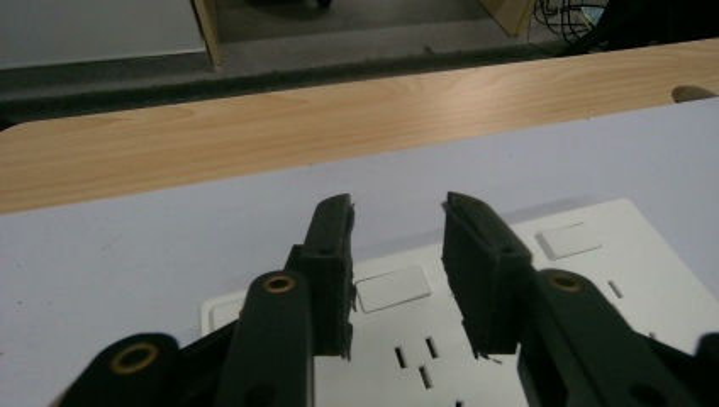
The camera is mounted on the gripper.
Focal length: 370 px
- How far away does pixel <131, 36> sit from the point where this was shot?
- About 119.6 centimetres
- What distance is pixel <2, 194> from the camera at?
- About 22.2 centimetres
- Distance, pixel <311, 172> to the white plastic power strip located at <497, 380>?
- About 14.3 centimetres
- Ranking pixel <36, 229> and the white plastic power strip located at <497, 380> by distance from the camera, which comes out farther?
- Pixel <36, 229>
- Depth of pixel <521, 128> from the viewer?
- About 29.0 centimetres
